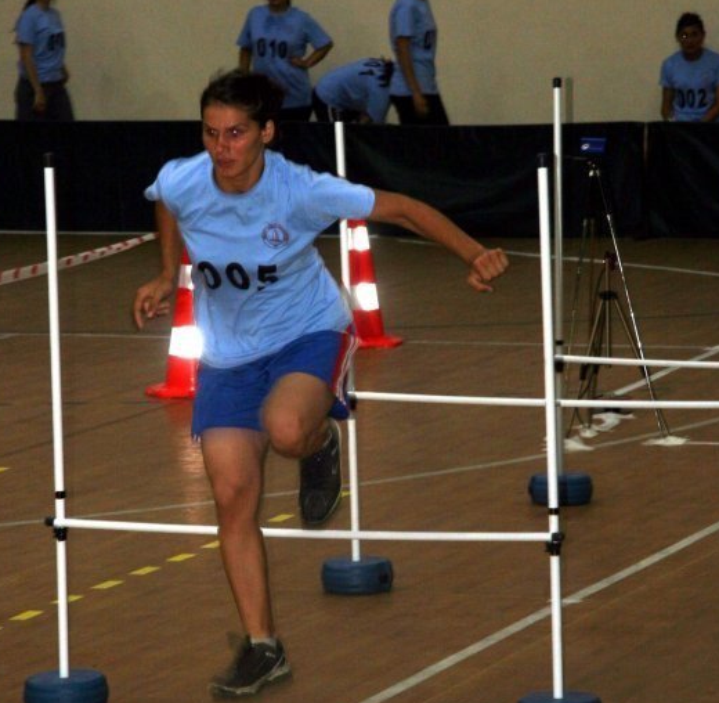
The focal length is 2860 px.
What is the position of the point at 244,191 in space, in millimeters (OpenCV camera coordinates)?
(-354, -489, 8767)

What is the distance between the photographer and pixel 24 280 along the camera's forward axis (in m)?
26.0

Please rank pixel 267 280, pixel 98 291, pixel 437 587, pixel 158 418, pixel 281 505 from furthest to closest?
1. pixel 98 291
2. pixel 158 418
3. pixel 281 505
4. pixel 437 587
5. pixel 267 280

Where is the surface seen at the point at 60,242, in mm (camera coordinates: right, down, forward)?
(-3159, -1145, 30220)

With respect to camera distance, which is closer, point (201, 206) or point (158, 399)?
point (201, 206)

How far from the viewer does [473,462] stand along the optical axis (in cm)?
1466

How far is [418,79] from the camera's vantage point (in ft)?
97.6

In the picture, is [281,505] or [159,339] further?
[159,339]

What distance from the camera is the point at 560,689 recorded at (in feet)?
27.9

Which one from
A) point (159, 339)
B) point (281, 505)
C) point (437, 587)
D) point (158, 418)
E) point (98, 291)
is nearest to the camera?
point (437, 587)

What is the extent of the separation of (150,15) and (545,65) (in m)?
5.28

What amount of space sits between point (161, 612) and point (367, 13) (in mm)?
23147

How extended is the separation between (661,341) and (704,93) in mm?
10001

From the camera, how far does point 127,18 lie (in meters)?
34.9

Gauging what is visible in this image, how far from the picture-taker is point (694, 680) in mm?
9258

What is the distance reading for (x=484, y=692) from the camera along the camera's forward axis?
9.18 metres

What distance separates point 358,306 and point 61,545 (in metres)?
11.2

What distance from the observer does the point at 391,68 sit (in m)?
29.9

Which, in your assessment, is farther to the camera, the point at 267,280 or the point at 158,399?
the point at 158,399

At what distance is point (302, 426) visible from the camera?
8686mm

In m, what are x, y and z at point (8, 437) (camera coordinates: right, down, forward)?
(-1.96, 0.48, 16.00)

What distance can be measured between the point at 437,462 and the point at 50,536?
8.97ft

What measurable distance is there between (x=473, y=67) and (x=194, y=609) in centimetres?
2267
